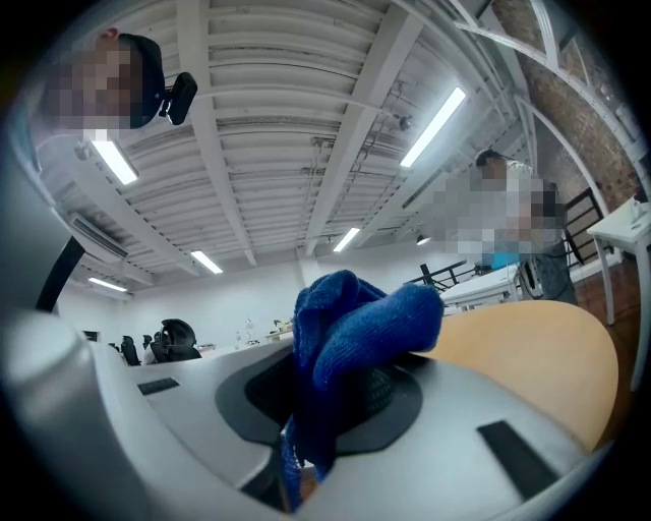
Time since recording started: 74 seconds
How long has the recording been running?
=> 74 seconds
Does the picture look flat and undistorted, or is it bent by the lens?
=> It is strongly bent by a fisheye lens, with dark corners around the edges.
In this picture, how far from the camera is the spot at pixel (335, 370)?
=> About 0.07 metres.
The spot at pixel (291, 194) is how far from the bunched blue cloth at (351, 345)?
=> 2.67 metres
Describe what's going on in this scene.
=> A blue knit cloth is held up in front of the camera in a large room with a white beamed ceiling. A person wearing a dark cap is at the upper left, and other people are near tables on the right. Some of the people are blurred out with pixelation.
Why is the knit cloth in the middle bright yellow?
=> The knit cloth in the middle is blue, not yellow.
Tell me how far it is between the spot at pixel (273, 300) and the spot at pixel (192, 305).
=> They're about 2.08 metres apart.
